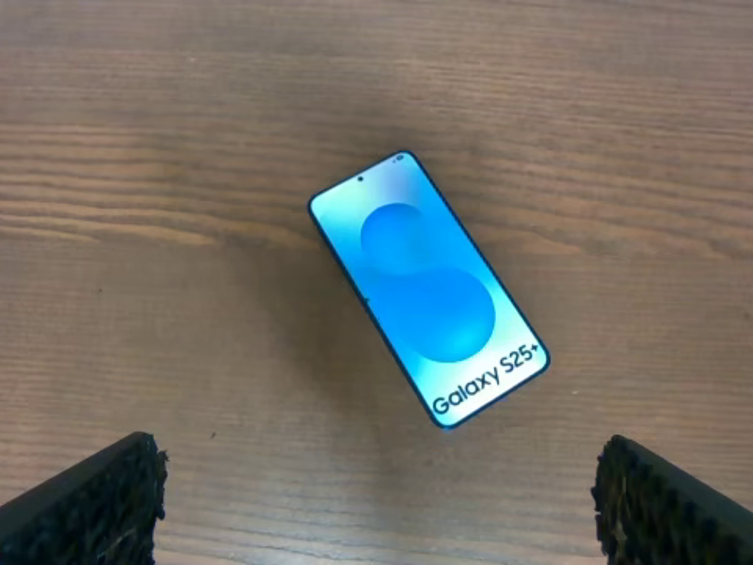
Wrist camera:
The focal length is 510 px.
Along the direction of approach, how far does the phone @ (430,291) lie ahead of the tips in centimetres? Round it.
approximately 19 centimeters
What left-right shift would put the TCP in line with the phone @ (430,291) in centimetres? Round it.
3 centimeters right
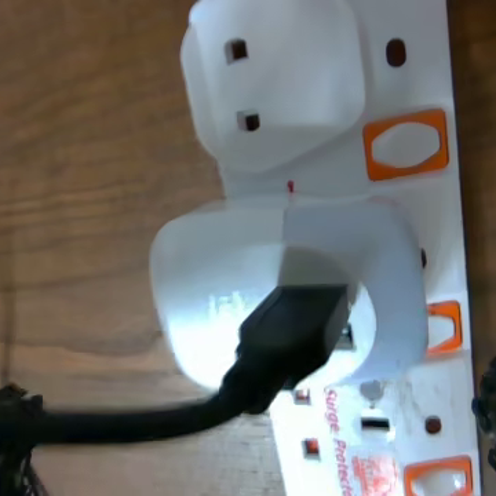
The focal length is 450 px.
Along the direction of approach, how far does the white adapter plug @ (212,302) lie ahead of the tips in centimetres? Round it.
approximately 2 centimeters
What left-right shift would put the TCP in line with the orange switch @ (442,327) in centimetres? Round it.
6 centimeters right
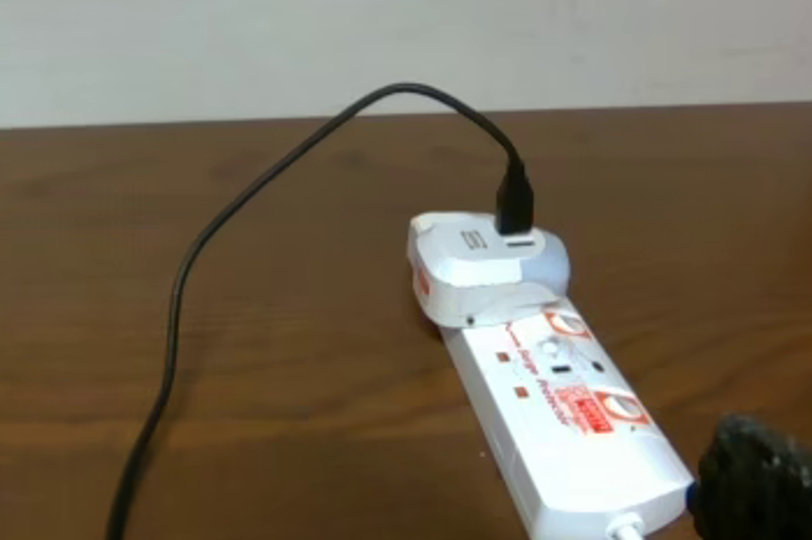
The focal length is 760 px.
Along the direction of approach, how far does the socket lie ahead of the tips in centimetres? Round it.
approximately 18 centimeters
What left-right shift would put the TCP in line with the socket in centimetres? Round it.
10 centimeters right
